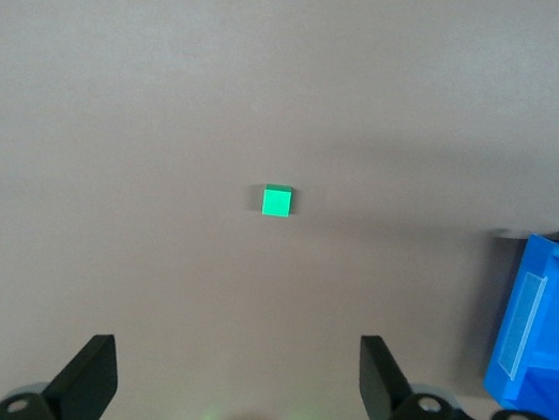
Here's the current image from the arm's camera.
Operator: Is point column 479, row 258 more distant from the camera than 0.9 metres?
A. No
B. Yes
Robot: A. No
Operator: Looking at this photo, what's the depth of point column 357, row 40?
A. 0.512 metres
B. 1.093 metres
Robot: A. 0.512 metres
Operator: what depth is point column 185, row 389 at
A. 0.670 metres
B. 0.319 metres
Robot: A. 0.670 metres
Operator: Camera distance of point column 33, row 211?
A. 0.591 metres
B. 0.280 metres
Robot: A. 0.591 metres
Operator: distance from camera to point column 212, row 69?
A. 0.260 metres
B. 0.526 metres
Robot: B. 0.526 metres
Operator: depth of point column 530, row 259
A. 0.275 metres
B. 0.783 metres
C. 0.553 metres
D. 0.390 metres
Robot: C. 0.553 metres
Operator: In this picture, how far from the camera is point column 516, row 109?
A. 1.378 metres
B. 0.531 metres
C. 0.855 metres
Robot: B. 0.531 metres
